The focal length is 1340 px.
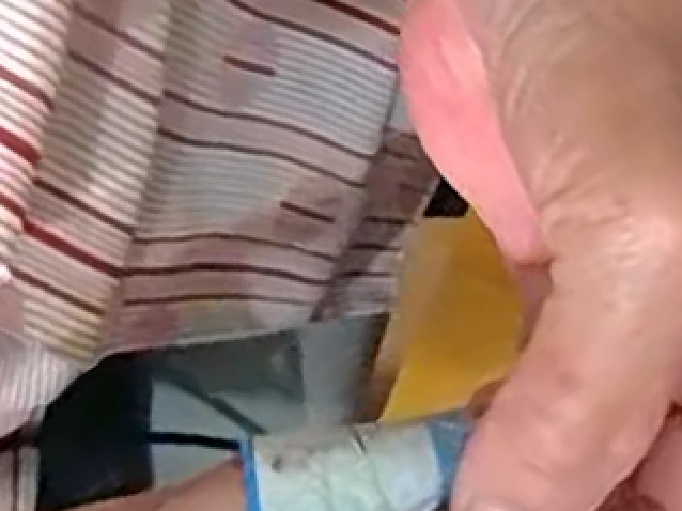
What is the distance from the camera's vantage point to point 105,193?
27.7 cm

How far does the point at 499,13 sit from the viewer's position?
0.597ft

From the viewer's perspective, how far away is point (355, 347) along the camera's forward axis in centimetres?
45.5

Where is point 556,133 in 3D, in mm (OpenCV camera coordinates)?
(28, -16, 169)

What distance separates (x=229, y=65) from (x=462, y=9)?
133 mm

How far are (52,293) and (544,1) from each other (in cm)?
14.1

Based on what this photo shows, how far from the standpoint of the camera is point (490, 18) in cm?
18.4

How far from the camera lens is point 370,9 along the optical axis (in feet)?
1.10

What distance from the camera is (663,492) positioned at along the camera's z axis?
0.21 m

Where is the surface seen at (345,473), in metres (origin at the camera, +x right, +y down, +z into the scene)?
(0.001, 0.031, 0.197)

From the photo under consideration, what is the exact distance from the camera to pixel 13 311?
10.92 inches

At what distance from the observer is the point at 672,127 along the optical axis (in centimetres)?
16.1

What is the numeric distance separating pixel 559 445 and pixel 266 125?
0.18 metres

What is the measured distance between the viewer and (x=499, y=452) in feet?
0.60

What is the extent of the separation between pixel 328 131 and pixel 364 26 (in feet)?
0.10

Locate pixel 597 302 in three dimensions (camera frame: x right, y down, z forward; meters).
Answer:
(0.032, 0.006, 0.166)
